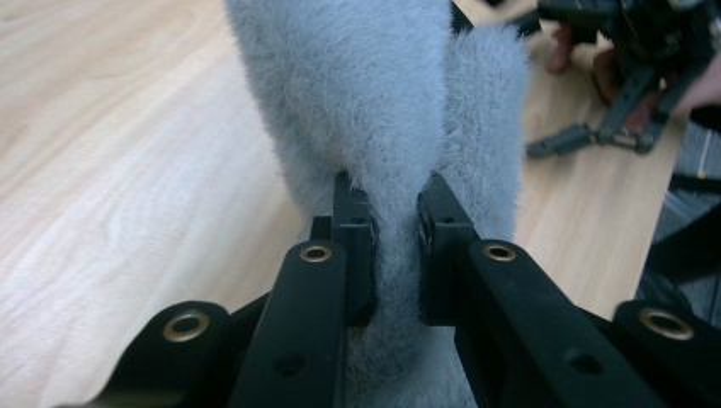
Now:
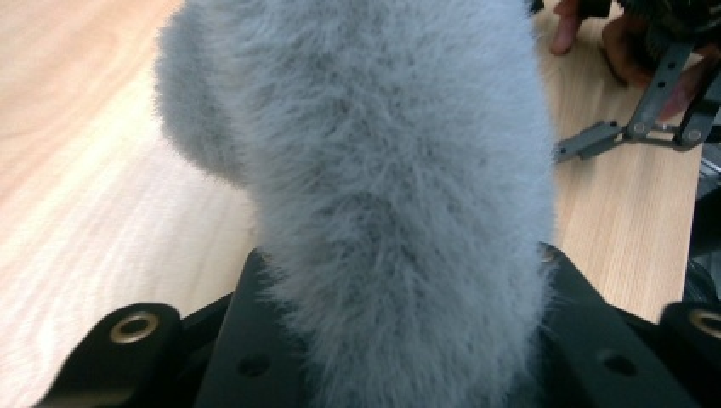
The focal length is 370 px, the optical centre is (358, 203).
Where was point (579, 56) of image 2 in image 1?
[571, 77]
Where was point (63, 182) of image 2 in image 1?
[140, 115]
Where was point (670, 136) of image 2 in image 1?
[633, 141]
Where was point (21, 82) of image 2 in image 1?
[119, 38]
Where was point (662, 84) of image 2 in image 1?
[626, 97]
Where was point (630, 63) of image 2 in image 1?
[613, 87]
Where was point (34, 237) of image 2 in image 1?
[115, 151]
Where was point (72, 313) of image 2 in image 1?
[135, 211]
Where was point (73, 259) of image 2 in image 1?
[141, 172]
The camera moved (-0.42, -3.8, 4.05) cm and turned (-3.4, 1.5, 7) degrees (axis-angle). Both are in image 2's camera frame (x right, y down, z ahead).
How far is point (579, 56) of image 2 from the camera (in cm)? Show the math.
Match in image 1: (571, 77)
Lens distortion: small
Corrected for the turn = (571, 77) rotated by (3.4, -1.5, -7) degrees = (545, 29)
Disparity in x = 545 − 579 = -34 px
Pixels from centre = 545 − 358 = 187 px
Depth = (focal length × move right − pixels from centre × move ahead) / disparity = (370 × (-0.42) − 187 × 4.05) / (-34) = (-155.4 − 757.35) / (-34) = -912.75 / (-34) = 26.8 cm
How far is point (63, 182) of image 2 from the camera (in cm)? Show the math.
Match in image 1: (140, 115)
Lens distortion: small
Corrected for the turn = (140, 115) rotated by (3.4, -1.5, -7) degrees = (113, 119)
Disparity in y = 119 − 182 = -63 px
Pixels from centre = 119 − 203 = -84 px
Depth = (focal length × move down − pixels from centre × move ahead) / disparity = (370 × (-3.8) − (-84) × 4.05) / (-63) = (-1406 − (-340.2)) / (-63) = -1065.8 / (-63) = 16.9 cm
